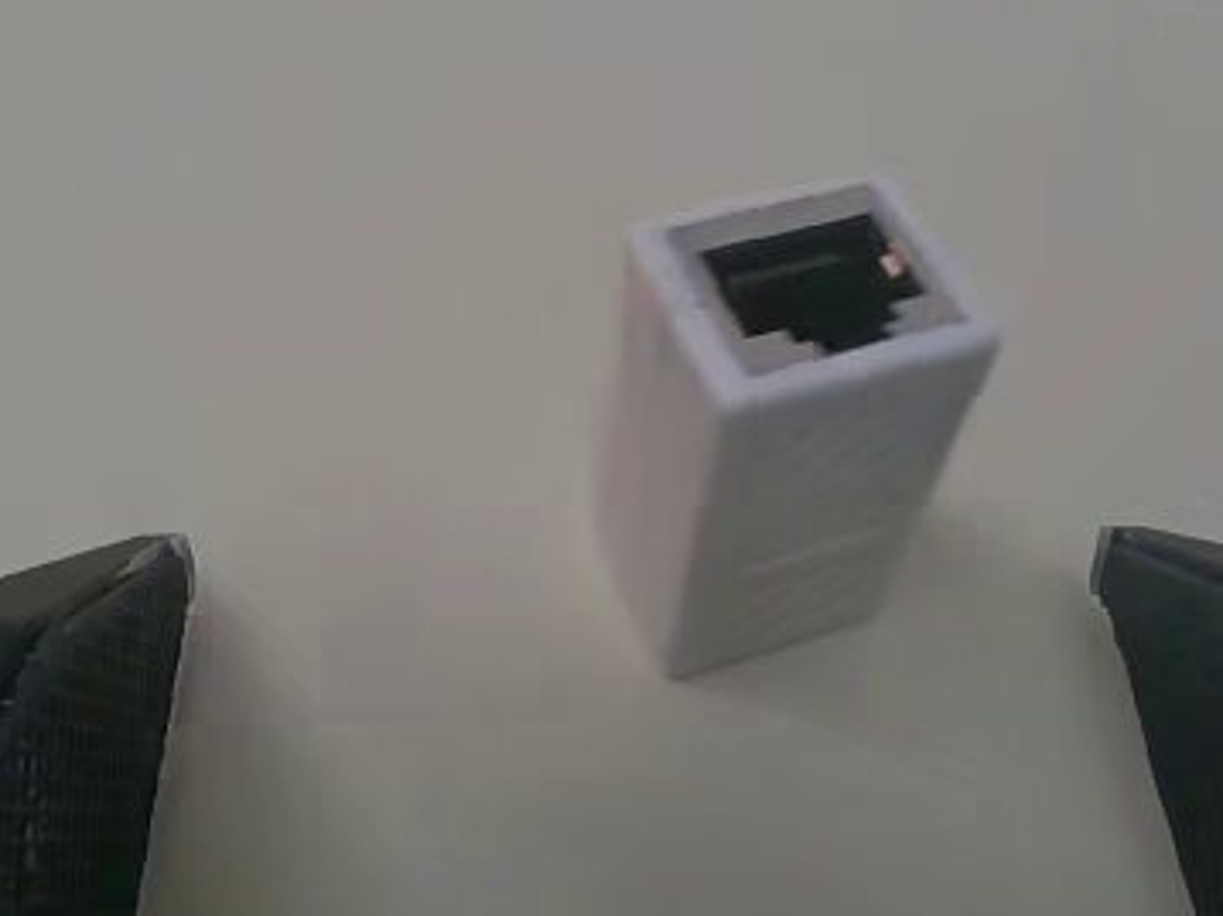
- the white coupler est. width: 2.7cm.
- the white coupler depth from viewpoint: 8.1cm.
